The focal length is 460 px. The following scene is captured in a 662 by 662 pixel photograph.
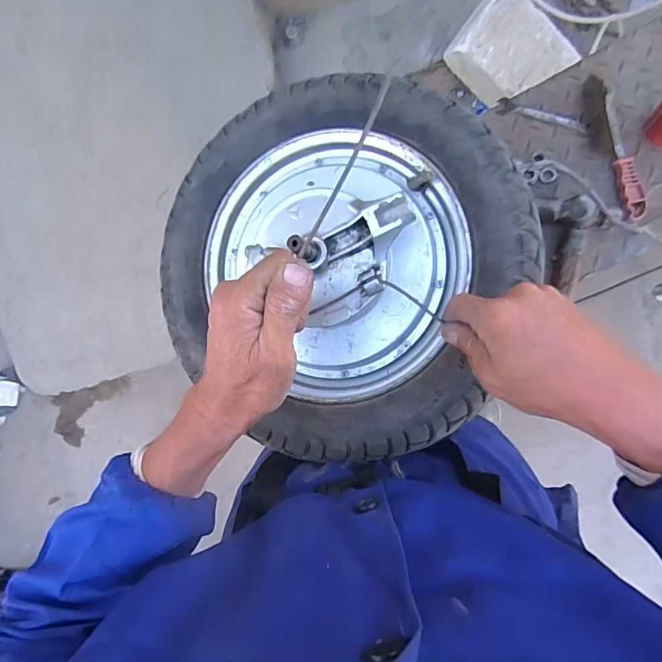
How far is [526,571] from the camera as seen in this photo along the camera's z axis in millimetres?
262

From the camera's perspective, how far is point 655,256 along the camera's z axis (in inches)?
54.38

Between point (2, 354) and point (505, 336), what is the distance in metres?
2.018

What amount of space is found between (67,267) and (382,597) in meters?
1.698

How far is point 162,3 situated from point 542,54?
110.6cm

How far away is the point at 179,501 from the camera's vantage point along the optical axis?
33.6 cm

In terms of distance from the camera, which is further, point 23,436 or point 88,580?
point 23,436

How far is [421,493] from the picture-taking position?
33.7 centimetres

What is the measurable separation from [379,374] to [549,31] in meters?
1.285

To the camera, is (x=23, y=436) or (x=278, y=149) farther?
(x=23, y=436)

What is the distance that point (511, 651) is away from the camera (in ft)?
0.703

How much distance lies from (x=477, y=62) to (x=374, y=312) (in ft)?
3.720

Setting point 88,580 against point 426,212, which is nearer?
point 88,580

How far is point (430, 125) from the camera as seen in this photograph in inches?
17.07

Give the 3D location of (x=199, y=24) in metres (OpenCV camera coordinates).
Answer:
(-0.388, -0.906, 1.370)

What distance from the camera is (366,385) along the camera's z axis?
46.1cm

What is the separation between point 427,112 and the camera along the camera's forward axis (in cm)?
43.5

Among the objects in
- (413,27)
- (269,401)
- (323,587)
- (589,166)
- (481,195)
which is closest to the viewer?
(323,587)

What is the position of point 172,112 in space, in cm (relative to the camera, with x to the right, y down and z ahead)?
(-49.2, -68.1, 144.4)

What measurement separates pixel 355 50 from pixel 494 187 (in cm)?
128.6

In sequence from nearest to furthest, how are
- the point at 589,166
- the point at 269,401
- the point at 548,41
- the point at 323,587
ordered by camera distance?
the point at 323,587 < the point at 269,401 < the point at 589,166 < the point at 548,41

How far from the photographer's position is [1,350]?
1.758 meters

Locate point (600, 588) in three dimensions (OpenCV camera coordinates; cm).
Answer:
(14.7, 14.1, 25.3)
